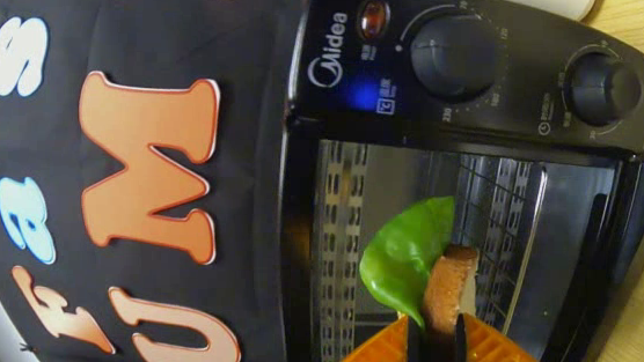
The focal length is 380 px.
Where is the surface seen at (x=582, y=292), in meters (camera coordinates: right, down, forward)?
(0.141, 0.076, 0.169)

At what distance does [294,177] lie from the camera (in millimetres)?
141

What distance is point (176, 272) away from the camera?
2.352 feet

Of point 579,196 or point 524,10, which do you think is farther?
point 579,196

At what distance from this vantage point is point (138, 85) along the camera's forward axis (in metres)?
0.616

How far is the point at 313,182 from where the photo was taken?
0.143 metres

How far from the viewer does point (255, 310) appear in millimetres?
736

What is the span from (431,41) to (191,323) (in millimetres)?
835

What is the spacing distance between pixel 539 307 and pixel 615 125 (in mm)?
152

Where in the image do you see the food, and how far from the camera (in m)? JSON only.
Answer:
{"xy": [426, 272], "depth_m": 0.139}

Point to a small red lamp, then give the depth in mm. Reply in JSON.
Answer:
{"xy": [372, 17], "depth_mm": 115}

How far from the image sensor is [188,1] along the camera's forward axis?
1.891 feet

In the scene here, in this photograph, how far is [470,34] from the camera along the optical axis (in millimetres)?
106

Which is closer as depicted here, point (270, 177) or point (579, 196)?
point (579, 196)

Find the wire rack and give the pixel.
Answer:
(489, 219)

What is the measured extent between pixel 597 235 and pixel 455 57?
0.139 metres

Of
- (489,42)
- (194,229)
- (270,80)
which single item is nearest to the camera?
(489,42)

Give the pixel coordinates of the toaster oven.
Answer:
(478, 174)

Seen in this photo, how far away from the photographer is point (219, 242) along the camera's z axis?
0.693 m

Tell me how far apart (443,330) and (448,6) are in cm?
13.3

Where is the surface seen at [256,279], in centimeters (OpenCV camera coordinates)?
(-13.6, 21.5, 71.3)
